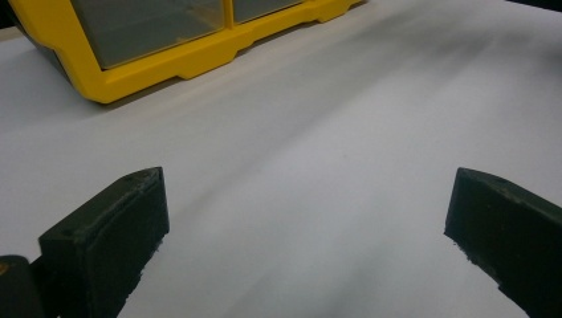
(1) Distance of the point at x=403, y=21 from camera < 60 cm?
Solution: yes
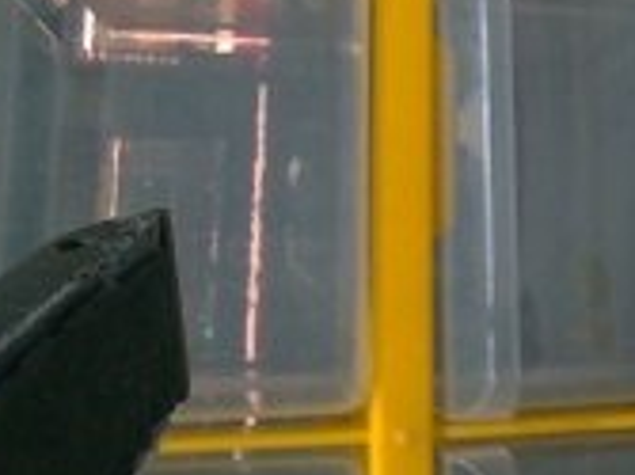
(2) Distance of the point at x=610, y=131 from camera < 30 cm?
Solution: yes
